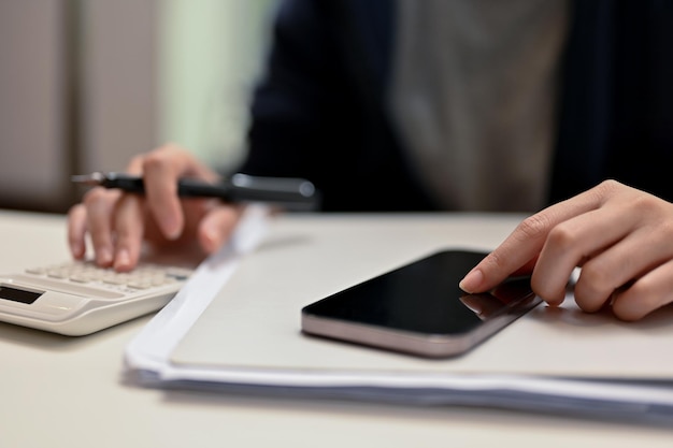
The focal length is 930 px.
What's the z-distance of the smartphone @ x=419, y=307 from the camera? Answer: 37.6 cm.
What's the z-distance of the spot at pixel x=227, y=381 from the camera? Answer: 34.5 cm.
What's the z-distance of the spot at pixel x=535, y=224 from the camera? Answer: 40.3 cm.
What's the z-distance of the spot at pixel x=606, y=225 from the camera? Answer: 39.2 cm.
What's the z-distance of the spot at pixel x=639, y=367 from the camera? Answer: 34.1 cm.
